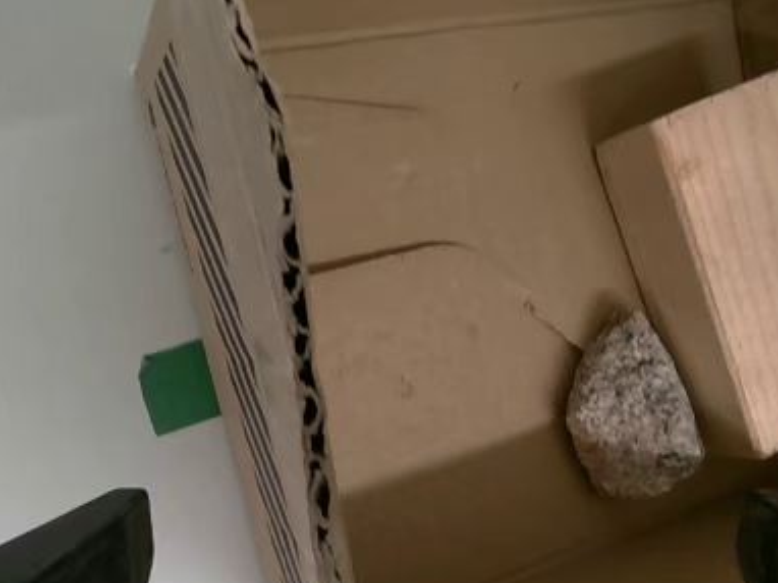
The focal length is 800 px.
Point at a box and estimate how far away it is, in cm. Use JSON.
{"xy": [385, 84], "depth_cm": 26.3}
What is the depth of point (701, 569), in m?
0.276
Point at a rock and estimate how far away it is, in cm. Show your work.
Location: (630, 416)
Edge pixels: (597, 337), (660, 494)
Apparent size = sqrt((660 - 597)^2 + (494 - 337)^2) = 169 px
Actual size: about 6.1 cm
Distance from the camera = focal length * actual size / apparent size = 800 * 6.1 / 169 = 28.9 cm
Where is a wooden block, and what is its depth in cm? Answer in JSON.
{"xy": [715, 192], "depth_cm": 26.6}
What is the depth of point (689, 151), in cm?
26.2
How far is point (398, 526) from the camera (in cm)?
27.9
